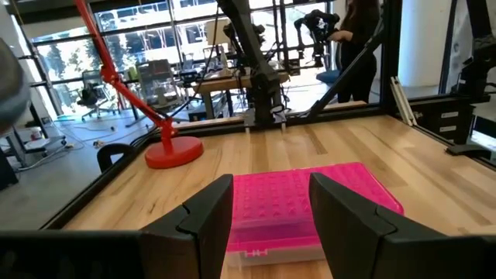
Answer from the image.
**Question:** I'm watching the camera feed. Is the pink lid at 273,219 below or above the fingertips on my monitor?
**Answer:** below

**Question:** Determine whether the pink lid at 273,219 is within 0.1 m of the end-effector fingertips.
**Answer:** no

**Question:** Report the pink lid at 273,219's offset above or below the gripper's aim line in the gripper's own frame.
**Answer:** 0.117 m down

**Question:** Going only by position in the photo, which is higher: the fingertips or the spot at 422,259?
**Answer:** the fingertips

